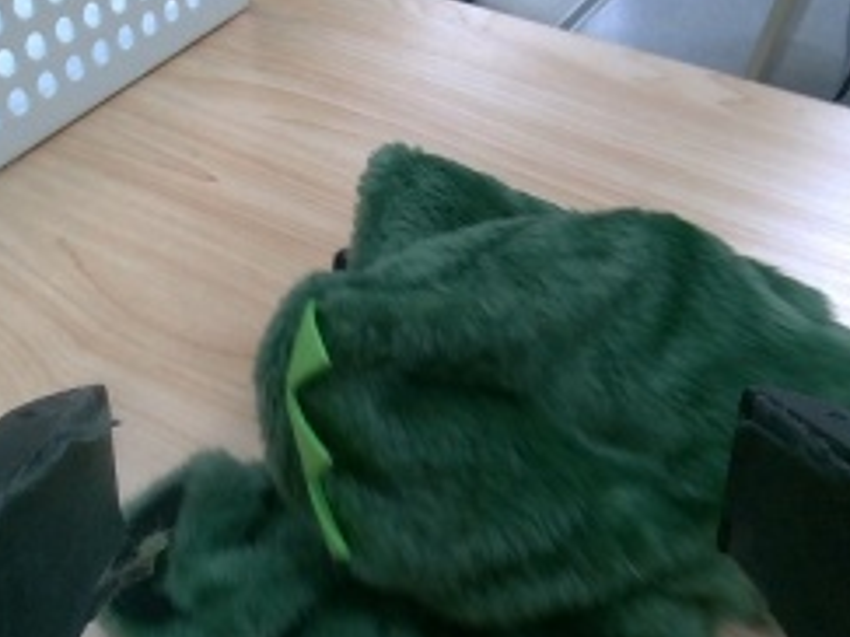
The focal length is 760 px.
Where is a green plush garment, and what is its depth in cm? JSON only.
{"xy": [533, 344], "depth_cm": 14.3}
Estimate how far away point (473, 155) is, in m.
0.306
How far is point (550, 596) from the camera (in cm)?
14.6
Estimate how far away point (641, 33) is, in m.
1.585
